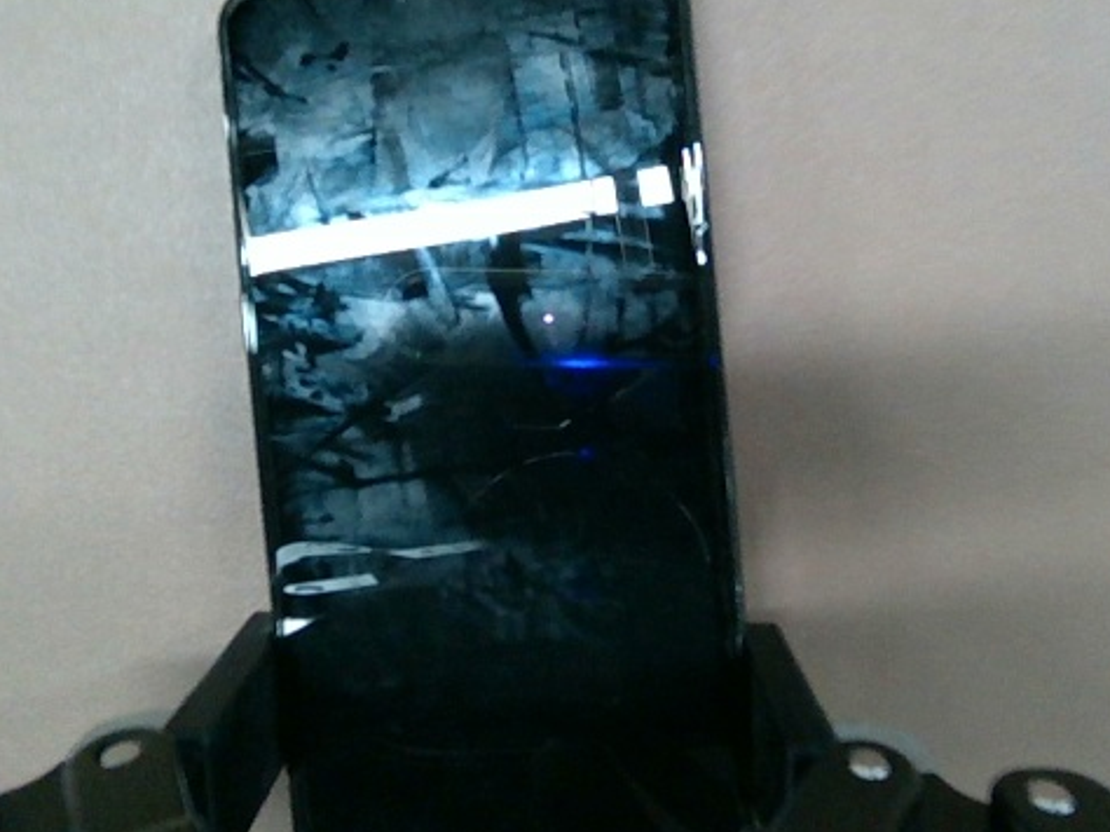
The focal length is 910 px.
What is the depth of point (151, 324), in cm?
15.6
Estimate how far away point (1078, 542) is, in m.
0.159
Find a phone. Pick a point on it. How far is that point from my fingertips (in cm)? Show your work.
Where the fingertips would meet: at (524, 655), depth ≈ 16.4 cm
Phone: at (467, 146), depth ≈ 14.3 cm
Ahead = object depth - fingertip depth = 14.3 - 16.4 = -2.1 cm
Right of the fingertips ≈ -0.8 cm
Down from the fingertips ≈ -8.8 cm
Straight-line distance = √(ahead² + right² + down²) = √((-2.1)² + (-0.8)² + (-8.8)²) = 9.1 cm
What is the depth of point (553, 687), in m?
0.145
